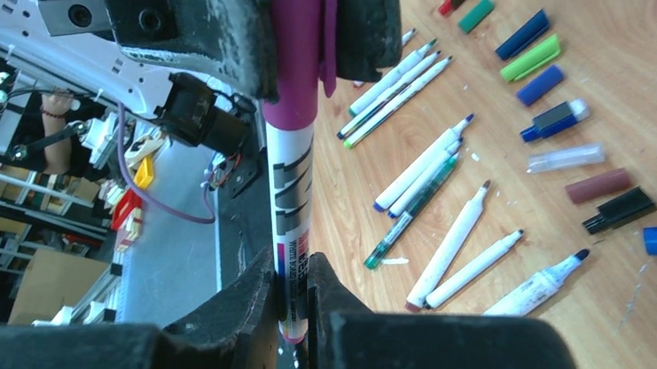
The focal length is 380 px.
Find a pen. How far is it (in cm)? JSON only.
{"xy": [442, 172], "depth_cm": 30.6}
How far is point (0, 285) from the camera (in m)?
4.210
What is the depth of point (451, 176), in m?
0.307
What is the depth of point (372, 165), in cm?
37.8
